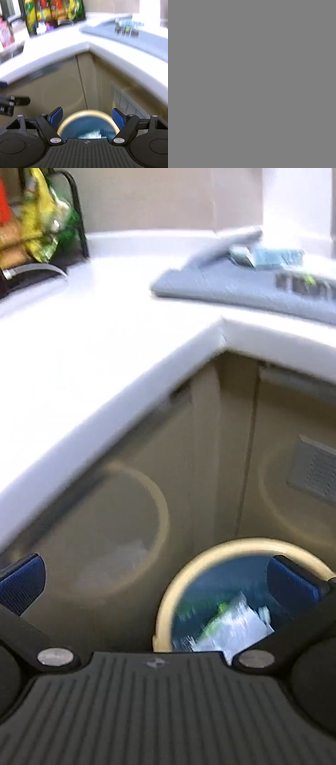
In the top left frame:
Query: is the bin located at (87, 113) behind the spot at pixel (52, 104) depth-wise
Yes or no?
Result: yes
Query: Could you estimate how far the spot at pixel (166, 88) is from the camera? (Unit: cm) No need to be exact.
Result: Roughly 15 centimetres.
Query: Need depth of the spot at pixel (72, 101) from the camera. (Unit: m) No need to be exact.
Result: The depth is 0.49 metres.
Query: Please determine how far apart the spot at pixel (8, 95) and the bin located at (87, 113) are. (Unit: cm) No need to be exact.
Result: Approximately 36 centimetres.
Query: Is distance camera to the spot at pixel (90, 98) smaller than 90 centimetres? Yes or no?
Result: yes
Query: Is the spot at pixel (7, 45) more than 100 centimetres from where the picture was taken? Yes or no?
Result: no
